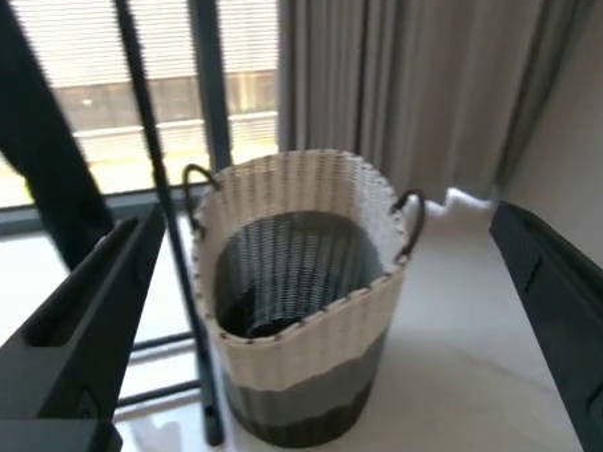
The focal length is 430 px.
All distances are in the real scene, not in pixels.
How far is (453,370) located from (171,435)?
719mm

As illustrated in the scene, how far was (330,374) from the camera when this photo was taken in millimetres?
791

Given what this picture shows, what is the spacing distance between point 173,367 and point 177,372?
2.0cm

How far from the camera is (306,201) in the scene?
112.4 cm

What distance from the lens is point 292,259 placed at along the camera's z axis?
1171 millimetres

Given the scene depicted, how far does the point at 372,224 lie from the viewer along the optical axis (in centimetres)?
102.9

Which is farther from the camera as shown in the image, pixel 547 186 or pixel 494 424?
pixel 547 186

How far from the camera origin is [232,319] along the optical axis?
1051 mm

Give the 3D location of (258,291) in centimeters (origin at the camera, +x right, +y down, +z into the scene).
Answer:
(-11.4, 17.3, 114.1)

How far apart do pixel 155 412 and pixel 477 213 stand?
4.378 feet

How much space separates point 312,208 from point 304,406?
49.5cm

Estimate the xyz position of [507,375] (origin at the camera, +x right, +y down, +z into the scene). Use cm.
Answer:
(53.3, 38.8, 112.9)

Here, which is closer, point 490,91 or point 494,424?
point 494,424

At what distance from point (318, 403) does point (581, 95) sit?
4.125 feet

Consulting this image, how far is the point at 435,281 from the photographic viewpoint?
4.584 feet

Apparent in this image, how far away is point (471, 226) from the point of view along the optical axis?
1.64 metres

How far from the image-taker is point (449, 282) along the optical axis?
1393mm

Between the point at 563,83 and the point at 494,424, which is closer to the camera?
the point at 494,424

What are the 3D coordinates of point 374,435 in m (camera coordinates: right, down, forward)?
(0.167, 0.481, 0.996)

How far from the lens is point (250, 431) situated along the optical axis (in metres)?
0.96

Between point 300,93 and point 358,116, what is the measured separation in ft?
0.85
